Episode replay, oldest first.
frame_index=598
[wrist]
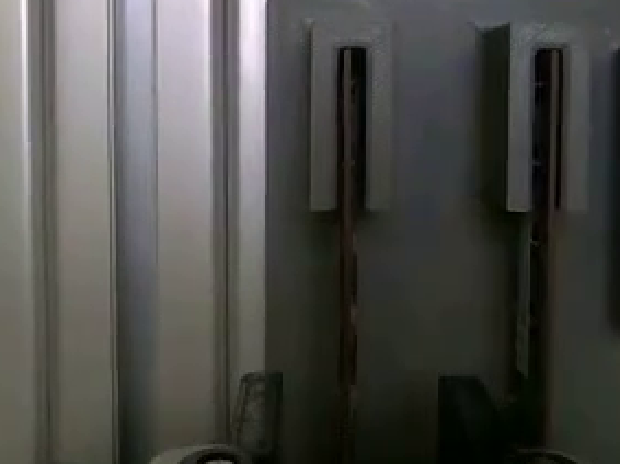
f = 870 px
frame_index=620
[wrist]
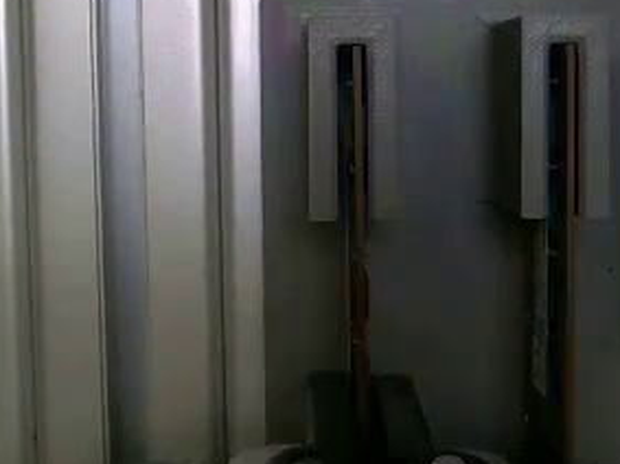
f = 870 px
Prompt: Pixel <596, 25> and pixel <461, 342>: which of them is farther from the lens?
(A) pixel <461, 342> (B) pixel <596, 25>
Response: (A)

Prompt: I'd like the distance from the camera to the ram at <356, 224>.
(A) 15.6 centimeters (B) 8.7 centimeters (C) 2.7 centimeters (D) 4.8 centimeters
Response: (A)

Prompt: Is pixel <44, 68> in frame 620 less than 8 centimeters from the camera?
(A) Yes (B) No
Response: (B)

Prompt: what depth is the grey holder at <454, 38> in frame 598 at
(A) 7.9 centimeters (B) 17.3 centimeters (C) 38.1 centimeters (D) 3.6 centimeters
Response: (B)

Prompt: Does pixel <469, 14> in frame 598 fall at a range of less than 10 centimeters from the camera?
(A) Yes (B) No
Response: (B)

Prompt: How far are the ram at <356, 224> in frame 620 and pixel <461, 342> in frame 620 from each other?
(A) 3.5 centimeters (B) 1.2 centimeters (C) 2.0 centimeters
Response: (A)

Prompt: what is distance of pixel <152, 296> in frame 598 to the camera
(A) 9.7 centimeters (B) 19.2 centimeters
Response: (B)

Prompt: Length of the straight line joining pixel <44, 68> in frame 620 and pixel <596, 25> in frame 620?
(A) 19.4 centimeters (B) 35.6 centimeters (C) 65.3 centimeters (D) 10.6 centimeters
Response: (D)

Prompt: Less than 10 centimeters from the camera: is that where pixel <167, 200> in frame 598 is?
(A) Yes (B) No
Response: (B)

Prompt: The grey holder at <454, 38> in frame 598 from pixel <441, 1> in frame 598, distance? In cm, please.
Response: 0.8 centimeters.

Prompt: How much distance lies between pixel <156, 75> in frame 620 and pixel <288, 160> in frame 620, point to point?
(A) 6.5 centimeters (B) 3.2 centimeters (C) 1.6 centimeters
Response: (B)

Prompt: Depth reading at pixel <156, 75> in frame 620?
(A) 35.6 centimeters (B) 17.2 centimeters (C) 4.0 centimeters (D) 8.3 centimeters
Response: (B)

